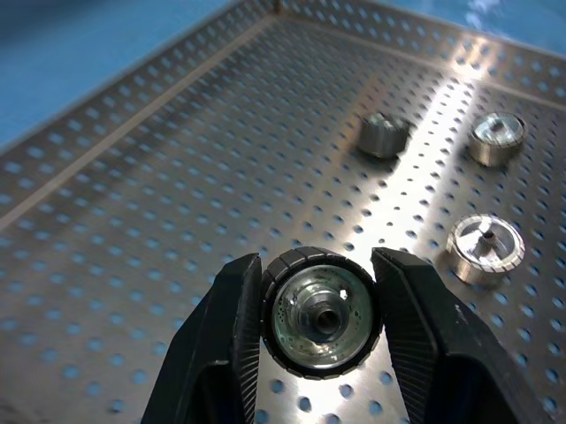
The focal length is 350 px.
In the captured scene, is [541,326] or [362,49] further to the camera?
[362,49]

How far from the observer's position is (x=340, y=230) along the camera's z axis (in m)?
0.253

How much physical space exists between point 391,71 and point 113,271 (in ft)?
1.103

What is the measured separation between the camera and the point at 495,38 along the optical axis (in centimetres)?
35.8

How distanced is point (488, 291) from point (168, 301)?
0.206m

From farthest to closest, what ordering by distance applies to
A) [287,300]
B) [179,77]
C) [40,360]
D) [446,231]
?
[179,77], [446,231], [40,360], [287,300]

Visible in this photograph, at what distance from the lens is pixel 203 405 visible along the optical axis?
0.198ft

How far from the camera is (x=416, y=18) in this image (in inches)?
15.09

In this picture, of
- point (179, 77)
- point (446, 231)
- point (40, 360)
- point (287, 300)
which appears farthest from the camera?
point (179, 77)

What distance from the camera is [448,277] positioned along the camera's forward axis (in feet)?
0.757

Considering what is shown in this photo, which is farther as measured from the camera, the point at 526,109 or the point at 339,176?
the point at 526,109

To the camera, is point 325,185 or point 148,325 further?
point 325,185

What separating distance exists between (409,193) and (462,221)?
0.180ft

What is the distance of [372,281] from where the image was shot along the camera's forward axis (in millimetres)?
93

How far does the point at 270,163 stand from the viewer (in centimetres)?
28.5

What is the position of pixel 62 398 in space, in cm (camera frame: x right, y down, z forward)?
(-11.7, 9.9, 18.3)

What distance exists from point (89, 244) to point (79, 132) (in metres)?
0.102

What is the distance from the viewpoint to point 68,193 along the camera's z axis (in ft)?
0.852

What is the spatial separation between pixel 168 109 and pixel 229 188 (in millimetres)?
114

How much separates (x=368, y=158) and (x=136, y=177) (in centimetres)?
18.9

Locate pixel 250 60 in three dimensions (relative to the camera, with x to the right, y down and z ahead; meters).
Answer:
(-0.035, -0.166, 0.377)

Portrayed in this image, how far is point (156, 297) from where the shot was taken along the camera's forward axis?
0.714 ft

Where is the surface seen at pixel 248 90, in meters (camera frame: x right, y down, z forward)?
(-0.034, -0.122, 0.346)
